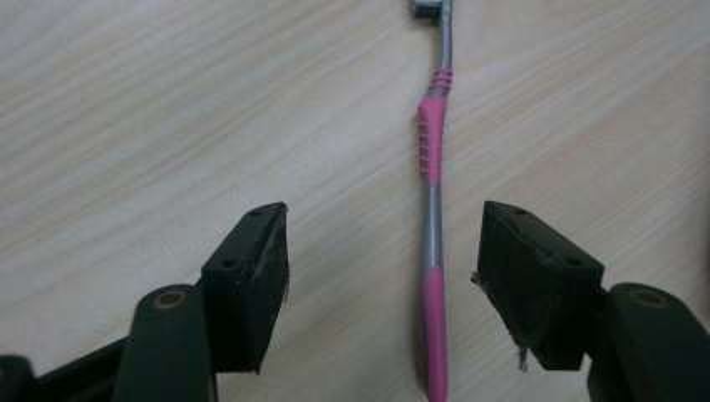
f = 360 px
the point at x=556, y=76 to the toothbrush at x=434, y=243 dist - 97 millimeters
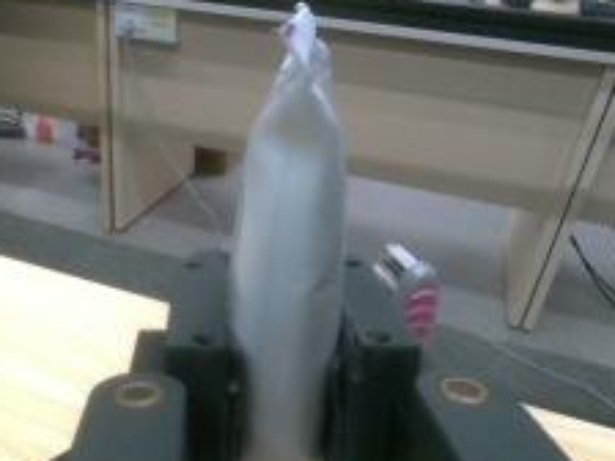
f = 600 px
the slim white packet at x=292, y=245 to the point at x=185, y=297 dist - 21 millimeters
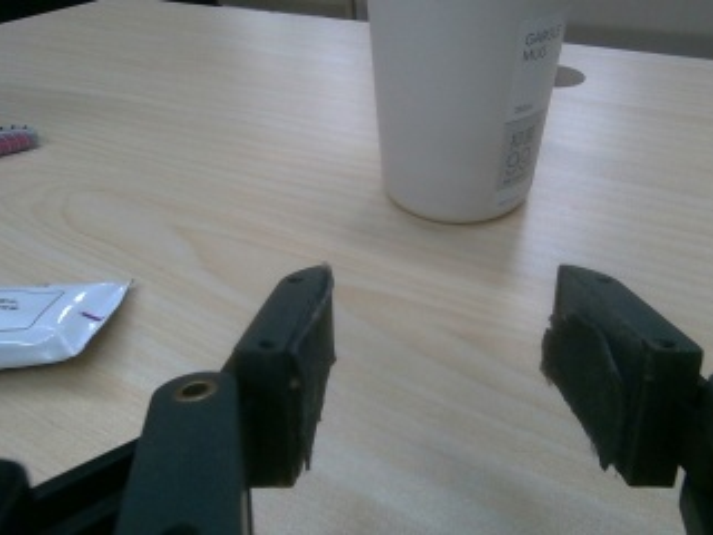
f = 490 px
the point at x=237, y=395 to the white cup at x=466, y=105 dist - 139 millimeters
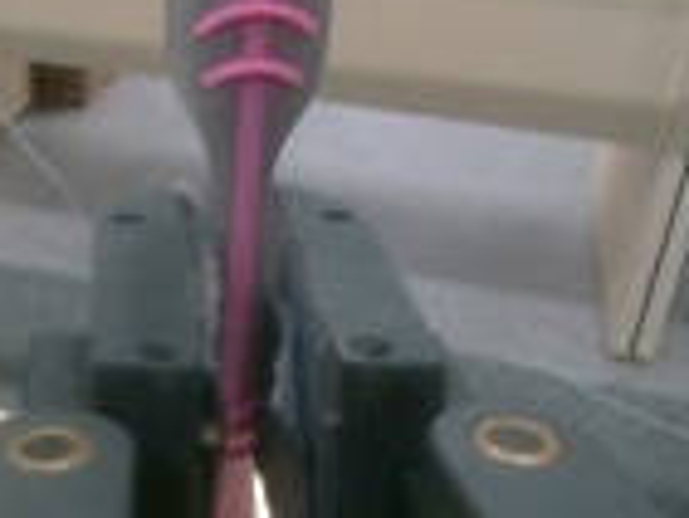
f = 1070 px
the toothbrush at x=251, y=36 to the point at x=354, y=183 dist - 1860 millimeters
